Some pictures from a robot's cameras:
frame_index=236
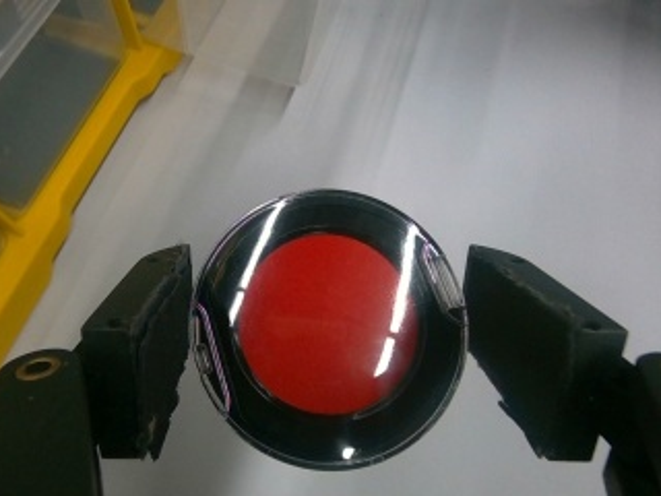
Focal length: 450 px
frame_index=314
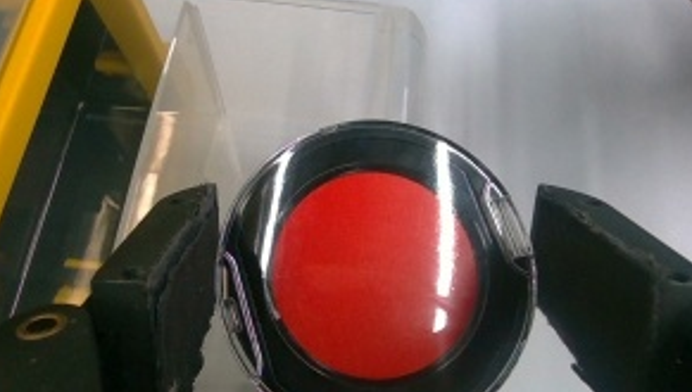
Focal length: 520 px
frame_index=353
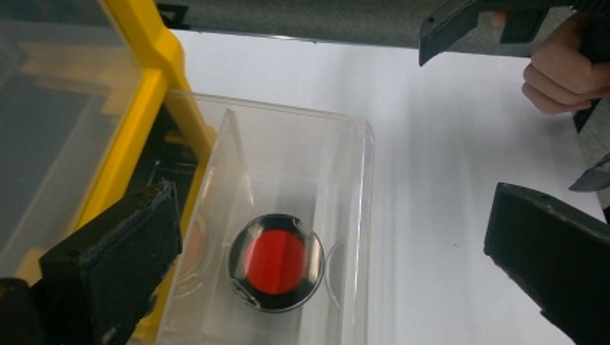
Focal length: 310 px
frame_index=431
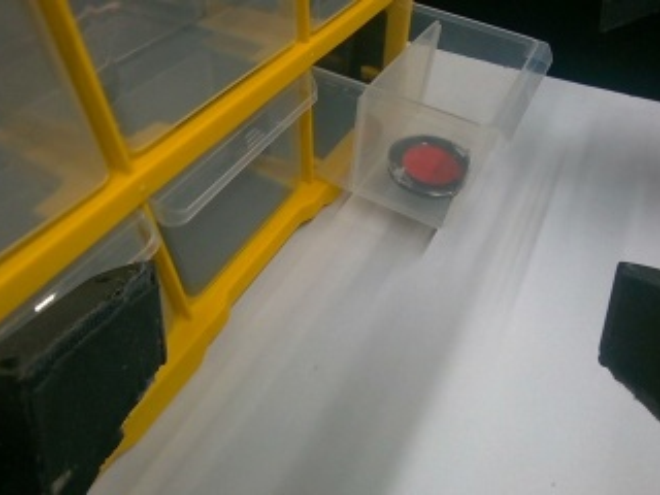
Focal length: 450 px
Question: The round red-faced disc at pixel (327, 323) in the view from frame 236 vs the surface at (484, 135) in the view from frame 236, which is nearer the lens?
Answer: the round red-faced disc at pixel (327, 323) in the view from frame 236

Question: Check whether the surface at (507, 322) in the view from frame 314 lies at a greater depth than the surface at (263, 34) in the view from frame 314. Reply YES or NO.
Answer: NO

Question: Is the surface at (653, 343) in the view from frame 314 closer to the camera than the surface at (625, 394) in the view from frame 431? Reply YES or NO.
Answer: YES

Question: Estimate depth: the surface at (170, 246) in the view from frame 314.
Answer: approximately 7.5 cm

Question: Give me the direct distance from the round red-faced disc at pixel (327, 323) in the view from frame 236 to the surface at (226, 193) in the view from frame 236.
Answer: approximately 17.7 cm

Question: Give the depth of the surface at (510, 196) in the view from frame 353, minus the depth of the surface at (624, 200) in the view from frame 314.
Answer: -17.7 cm

